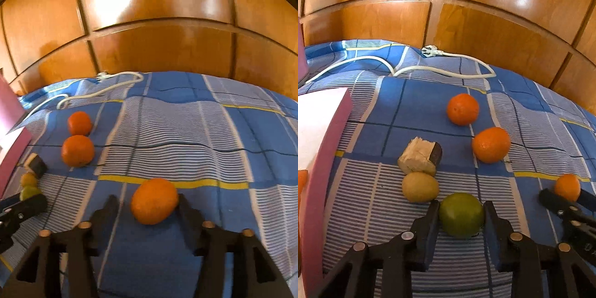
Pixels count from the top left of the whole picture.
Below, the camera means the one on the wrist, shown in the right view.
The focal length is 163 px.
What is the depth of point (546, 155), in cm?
20.8
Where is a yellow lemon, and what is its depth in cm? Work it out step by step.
Pixel: (420, 187)
Edge pixels: (401, 187), (439, 187)
Size in the image = 439 - 401 = 38 px
Real size ≈ 2.8 cm
Depth = focal length * real size / size in the image = 163 * 2.8 / 38 = 12.0 cm
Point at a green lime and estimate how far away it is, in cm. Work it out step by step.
Pixel: (462, 218)
Edge pixels: (439, 215), (484, 215)
Size in the image = 484 - 439 = 45 px
Real size ≈ 3.0 cm
Depth = focal length * real size / size in the image = 163 * 3.0 / 45 = 10.9 cm
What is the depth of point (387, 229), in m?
0.105
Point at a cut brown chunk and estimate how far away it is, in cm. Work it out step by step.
Pixel: (420, 156)
Edge pixels: (402, 152), (439, 163)
Size in the image = sqrt((439 - 402)^2 + (163 - 152)^2) = 39 px
Real size ≈ 3.1 cm
Depth = focal length * real size / size in the image = 163 * 3.1 / 39 = 13.0 cm
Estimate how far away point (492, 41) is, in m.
0.312
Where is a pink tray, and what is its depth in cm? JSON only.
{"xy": [322, 179], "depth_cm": 9.3}
